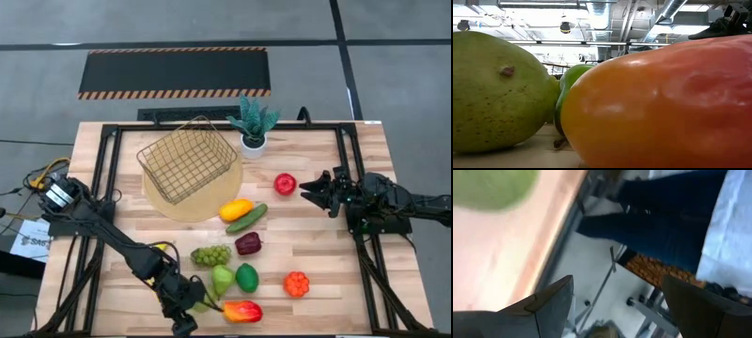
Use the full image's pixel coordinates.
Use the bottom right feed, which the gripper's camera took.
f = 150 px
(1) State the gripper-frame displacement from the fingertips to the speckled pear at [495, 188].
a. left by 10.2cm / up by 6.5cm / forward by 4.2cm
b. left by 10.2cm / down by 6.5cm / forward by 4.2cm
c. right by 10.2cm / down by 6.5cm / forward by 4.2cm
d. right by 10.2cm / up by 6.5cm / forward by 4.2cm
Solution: a
